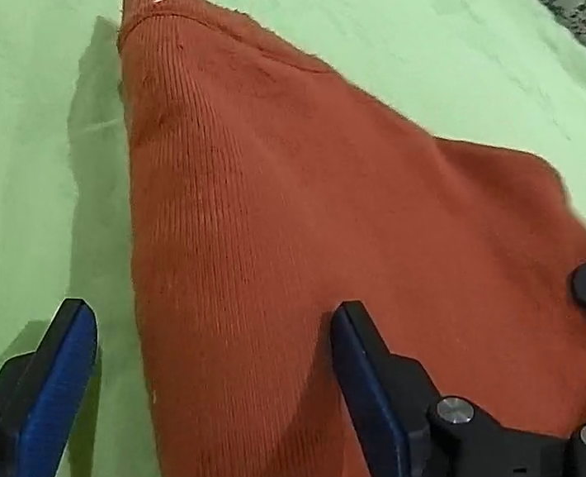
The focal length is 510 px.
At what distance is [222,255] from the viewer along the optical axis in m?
0.124

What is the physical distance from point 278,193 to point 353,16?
0.706 feet

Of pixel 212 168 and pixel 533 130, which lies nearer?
pixel 212 168

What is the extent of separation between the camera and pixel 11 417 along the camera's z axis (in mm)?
72

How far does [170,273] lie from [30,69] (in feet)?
0.308

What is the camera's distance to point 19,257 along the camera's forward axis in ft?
0.426

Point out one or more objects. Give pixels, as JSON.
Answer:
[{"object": "rust-orange knit garment", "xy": [306, 252]}]

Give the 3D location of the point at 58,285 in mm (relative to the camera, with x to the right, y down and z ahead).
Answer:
(-66, 15, 134)

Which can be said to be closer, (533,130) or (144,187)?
(144,187)

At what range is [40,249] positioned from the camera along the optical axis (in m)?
0.134

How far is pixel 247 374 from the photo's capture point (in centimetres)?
11.3

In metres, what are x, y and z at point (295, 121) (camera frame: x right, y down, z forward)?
(0.001, -0.041, 0.178)

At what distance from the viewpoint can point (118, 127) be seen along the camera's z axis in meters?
0.166

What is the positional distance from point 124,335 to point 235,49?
0.104 m

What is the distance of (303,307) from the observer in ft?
0.415

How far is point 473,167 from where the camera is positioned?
0.759 feet

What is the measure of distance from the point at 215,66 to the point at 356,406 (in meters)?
0.117
